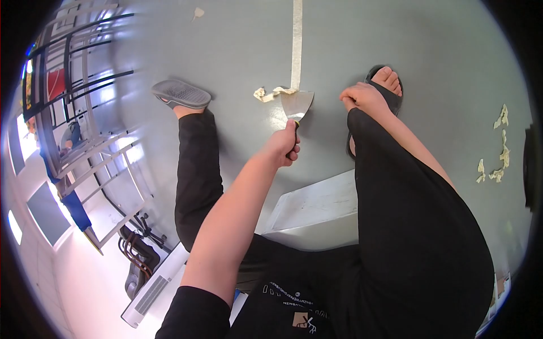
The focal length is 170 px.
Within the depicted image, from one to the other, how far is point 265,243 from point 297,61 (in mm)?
514

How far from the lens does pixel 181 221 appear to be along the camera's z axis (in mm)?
463

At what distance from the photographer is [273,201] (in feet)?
2.167

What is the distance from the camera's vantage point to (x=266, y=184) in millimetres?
337

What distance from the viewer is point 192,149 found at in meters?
0.527

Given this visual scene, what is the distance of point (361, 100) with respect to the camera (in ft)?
0.938

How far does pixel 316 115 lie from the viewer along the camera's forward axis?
47.5 centimetres

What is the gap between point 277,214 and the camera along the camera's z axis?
55.3cm

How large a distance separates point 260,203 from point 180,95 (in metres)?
0.471

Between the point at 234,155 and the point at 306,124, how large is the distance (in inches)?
10.94

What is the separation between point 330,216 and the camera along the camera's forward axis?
391mm

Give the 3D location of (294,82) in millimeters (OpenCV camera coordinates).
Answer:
(61, -235, 440)

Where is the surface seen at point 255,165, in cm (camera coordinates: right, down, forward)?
(-3.1, -0.3, 32.9)

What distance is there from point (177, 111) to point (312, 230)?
59.1 centimetres

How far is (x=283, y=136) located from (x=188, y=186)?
1.087 ft

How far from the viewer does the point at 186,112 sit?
0.544 meters

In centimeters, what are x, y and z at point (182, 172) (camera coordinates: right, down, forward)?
(-29.2, 1.5, 51.7)
